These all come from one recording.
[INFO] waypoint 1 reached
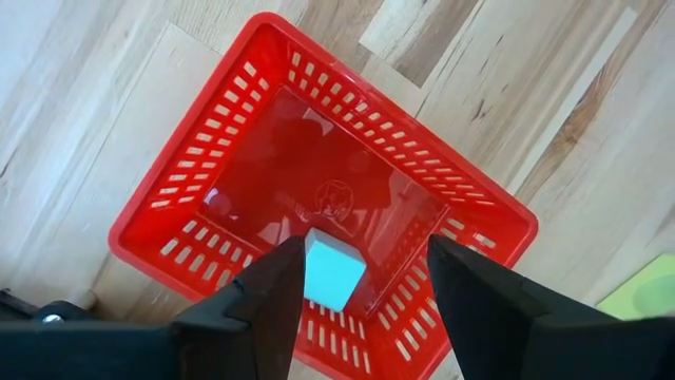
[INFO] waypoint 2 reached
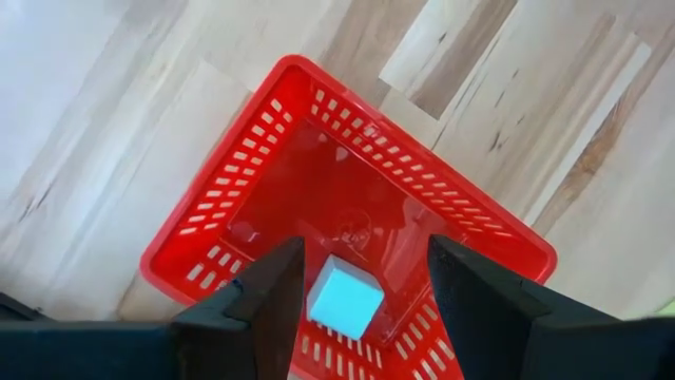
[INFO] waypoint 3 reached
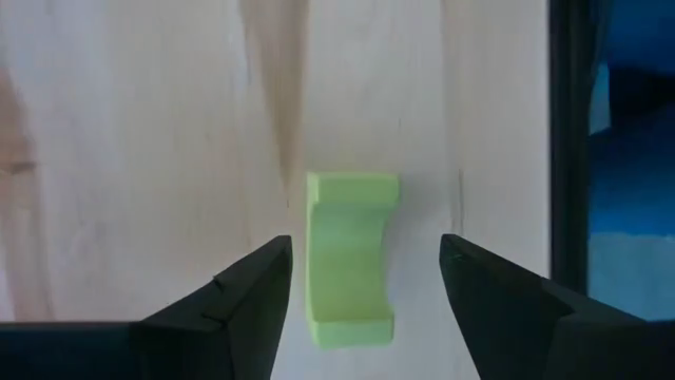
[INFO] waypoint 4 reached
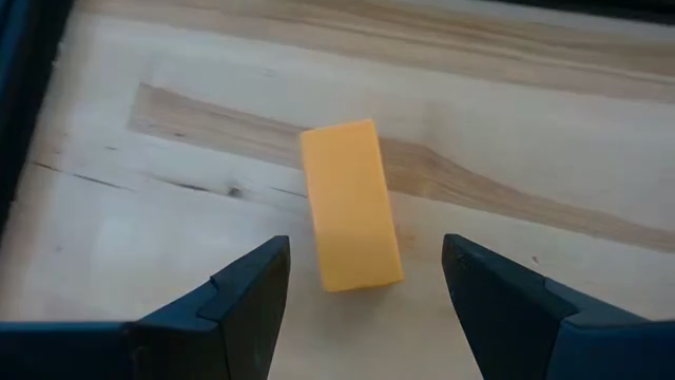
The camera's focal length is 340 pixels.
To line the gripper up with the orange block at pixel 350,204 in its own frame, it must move 9 millimetres up.
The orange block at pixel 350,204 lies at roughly 125 millimetres from the camera.
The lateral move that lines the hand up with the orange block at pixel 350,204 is 6 millimetres left.
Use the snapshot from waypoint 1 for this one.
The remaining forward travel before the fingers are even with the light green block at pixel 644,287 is 108 millimetres.
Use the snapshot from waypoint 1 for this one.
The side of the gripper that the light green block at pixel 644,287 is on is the right.
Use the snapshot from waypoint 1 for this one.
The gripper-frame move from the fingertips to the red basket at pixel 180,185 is 83 millimetres left, 6 millimetres up and 51 millimetres forward.
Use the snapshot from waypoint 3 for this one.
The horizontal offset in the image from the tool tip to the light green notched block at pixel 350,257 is 6 millimetres left.
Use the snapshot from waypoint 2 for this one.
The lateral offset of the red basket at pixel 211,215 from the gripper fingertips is 74 millimetres left.
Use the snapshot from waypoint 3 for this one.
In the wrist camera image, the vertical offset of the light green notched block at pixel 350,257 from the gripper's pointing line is 15 millimetres down.
